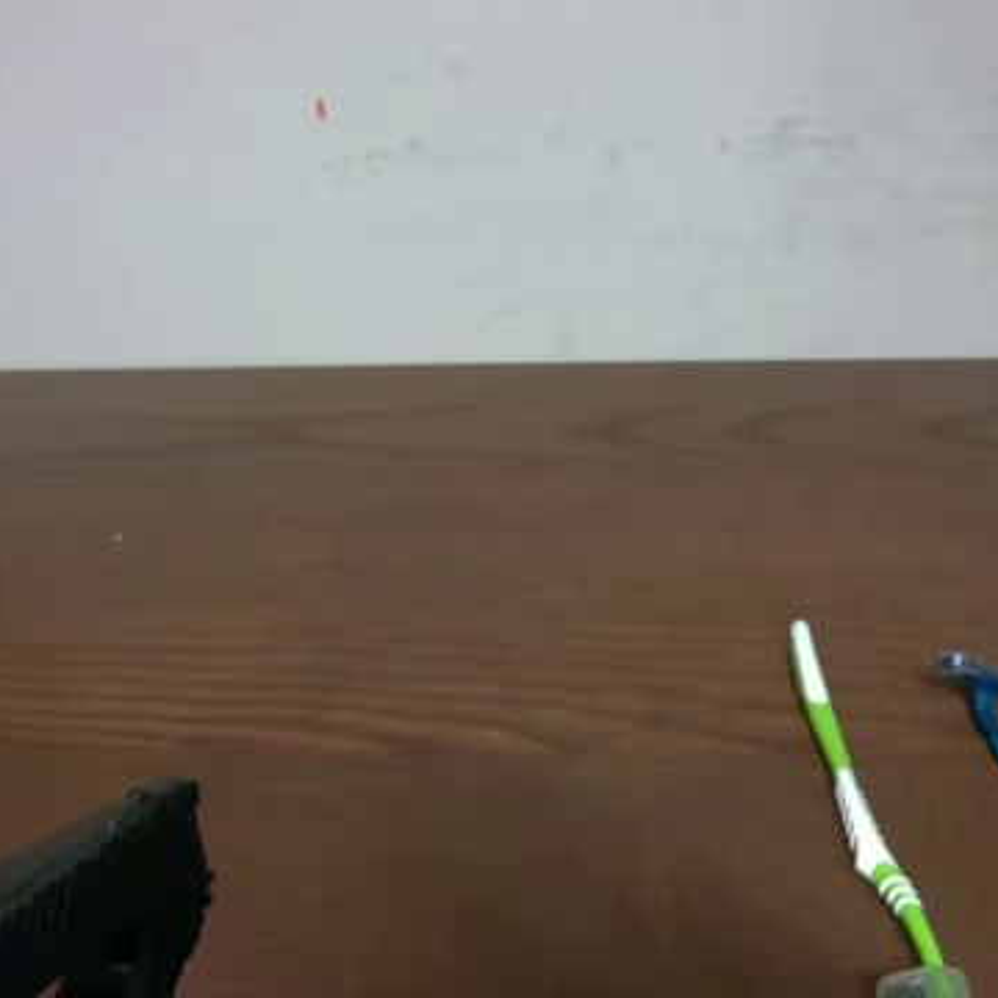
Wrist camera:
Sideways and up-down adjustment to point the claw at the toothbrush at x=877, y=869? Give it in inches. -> 3 inches to the right, then 6 inches down
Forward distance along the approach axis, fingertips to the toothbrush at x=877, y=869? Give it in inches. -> 5 inches
